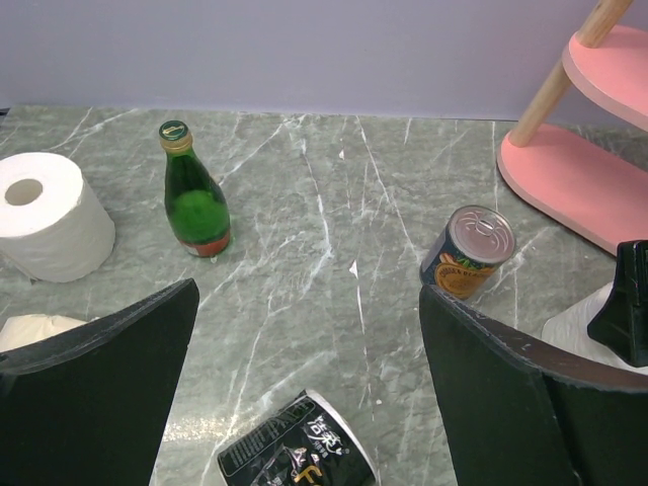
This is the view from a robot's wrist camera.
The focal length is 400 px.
> is the tin can at (476, 242) right of my fingertips?
Yes.
> Name the horizontal side of the gripper, as seen in the picture, where the green bottle at (194, 199) is.
left
